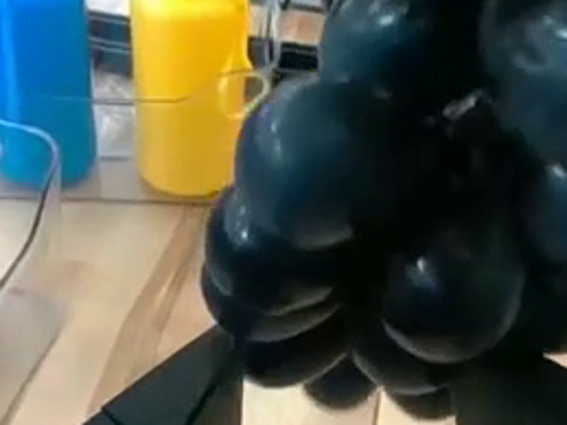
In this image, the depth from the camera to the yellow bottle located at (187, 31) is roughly 40.9 cm.
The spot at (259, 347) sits 10.2 cm from the camera.
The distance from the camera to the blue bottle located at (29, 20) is 40.6 cm.
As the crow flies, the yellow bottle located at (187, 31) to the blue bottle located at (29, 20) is 9.0 cm.
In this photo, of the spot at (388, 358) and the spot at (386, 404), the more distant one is the spot at (386, 404).
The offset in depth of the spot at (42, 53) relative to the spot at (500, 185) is 33.2 cm.
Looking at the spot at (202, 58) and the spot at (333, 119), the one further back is the spot at (202, 58).
